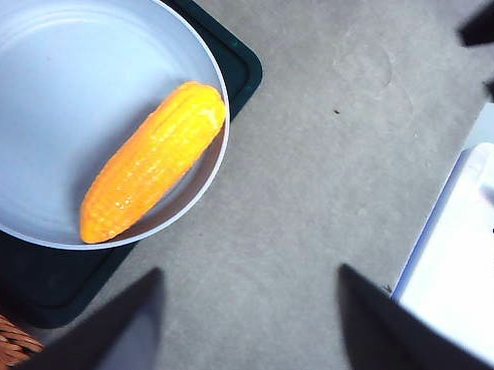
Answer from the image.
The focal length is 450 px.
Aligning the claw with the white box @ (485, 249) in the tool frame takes 0.22 m to the right and 0.15 m down.
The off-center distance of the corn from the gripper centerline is 0.07 m to the left.
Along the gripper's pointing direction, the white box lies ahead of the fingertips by 0.28 m.
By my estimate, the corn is 0.30 m from the camera.
